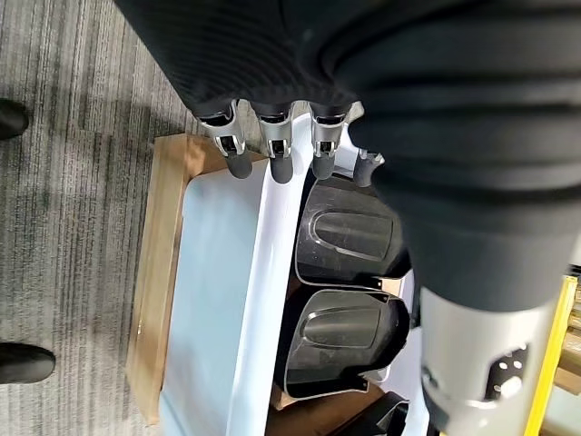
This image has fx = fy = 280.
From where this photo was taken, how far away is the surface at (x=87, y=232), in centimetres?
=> around 51.6 centimetres
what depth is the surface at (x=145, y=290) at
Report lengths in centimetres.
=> around 52.0 centimetres
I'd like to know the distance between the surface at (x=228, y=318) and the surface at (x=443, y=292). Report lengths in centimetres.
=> around 27.8 centimetres
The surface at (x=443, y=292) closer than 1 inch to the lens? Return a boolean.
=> false
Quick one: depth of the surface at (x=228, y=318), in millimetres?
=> around 307 millimetres
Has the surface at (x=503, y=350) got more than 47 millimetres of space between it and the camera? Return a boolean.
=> true
